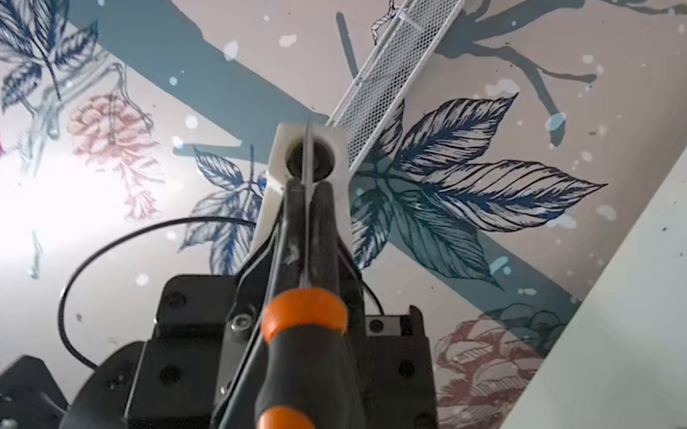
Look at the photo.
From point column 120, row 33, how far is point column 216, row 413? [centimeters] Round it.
About 69cm apart.
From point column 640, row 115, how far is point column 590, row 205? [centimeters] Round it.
About 13cm apart.
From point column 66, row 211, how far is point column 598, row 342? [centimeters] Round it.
About 70cm apart.
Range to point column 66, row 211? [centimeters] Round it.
Around 80cm.
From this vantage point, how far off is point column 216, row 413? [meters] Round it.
0.17m from the camera.
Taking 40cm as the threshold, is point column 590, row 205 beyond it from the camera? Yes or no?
yes
